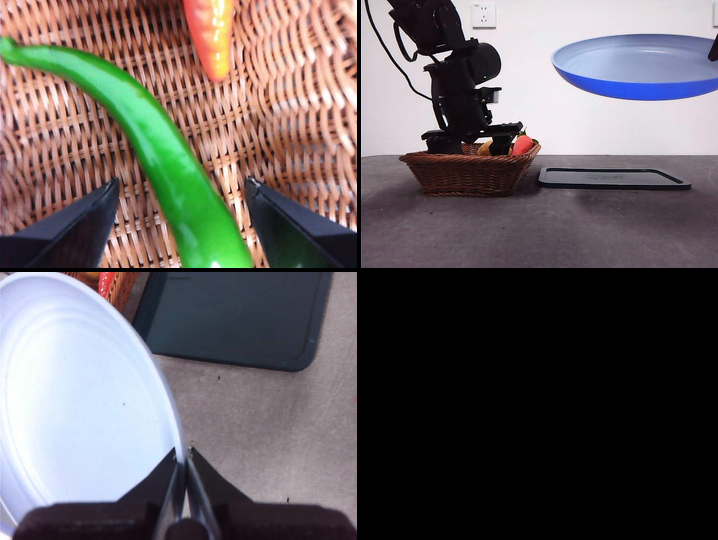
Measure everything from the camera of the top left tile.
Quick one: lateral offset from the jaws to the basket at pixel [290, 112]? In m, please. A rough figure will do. Right: 0.06 metres.
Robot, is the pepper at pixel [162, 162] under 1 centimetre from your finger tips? No.
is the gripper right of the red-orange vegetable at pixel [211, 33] No.
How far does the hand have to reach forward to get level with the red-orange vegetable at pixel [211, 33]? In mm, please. 23 millimetres.
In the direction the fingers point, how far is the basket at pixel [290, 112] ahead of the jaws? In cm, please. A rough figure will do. 2 centimetres.
